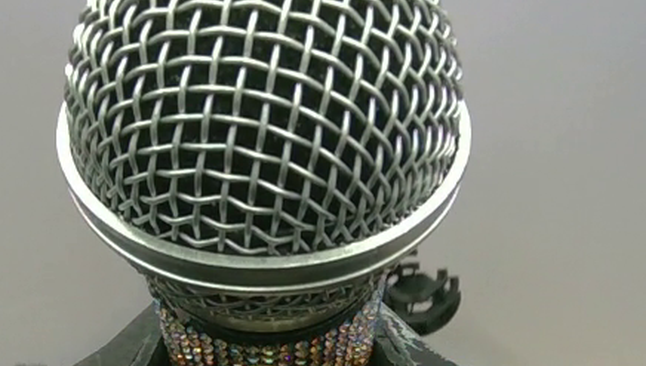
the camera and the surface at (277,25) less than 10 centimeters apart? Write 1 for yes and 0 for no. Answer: 1
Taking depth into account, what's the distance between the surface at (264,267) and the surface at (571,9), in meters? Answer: approximately 0.616 meters
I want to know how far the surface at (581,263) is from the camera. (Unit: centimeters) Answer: approximately 69.8 centimeters
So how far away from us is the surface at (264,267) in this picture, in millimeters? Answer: approximately 72 millimeters
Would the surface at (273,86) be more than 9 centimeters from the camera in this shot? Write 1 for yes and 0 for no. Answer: 0
